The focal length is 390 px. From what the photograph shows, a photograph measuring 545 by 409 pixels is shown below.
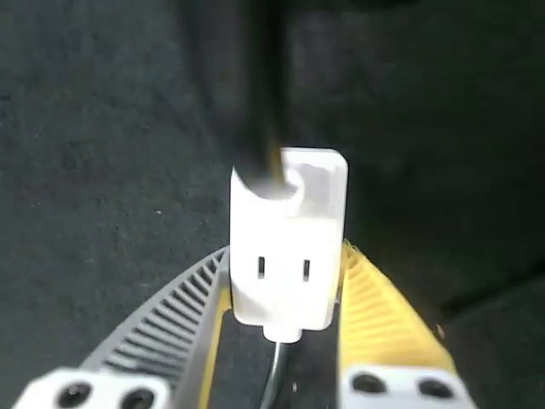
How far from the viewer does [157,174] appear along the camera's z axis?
5.25 inches

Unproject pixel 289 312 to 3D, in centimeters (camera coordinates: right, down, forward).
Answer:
(0.7, 3.2, 11.0)

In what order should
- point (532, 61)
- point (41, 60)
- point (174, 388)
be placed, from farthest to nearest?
point (41, 60) → point (532, 61) → point (174, 388)

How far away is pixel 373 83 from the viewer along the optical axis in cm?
11.3

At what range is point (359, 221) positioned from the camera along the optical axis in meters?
0.122

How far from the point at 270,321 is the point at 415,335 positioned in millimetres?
40

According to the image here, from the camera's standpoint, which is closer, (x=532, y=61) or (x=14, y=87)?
(x=532, y=61)

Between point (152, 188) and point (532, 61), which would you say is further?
point (152, 188)

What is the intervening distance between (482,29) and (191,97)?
0.281 ft

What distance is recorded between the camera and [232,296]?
11.3cm

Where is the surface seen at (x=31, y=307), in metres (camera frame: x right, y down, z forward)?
(-0.094, 0.044, 0.158)

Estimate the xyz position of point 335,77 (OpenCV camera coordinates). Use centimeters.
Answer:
(2.2, -3.6, 11.4)

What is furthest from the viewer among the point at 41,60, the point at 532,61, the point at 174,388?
the point at 41,60

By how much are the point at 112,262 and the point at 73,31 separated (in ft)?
0.265

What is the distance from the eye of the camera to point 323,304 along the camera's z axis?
0.356ft

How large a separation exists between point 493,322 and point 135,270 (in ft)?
0.399

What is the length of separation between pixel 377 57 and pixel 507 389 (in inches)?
4.46

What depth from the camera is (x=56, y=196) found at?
14.4 centimetres

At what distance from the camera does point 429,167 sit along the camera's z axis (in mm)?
115

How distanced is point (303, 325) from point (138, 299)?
2.70 inches

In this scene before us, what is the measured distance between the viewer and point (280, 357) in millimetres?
140

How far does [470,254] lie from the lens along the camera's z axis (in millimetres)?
118

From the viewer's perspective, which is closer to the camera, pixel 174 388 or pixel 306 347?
pixel 174 388
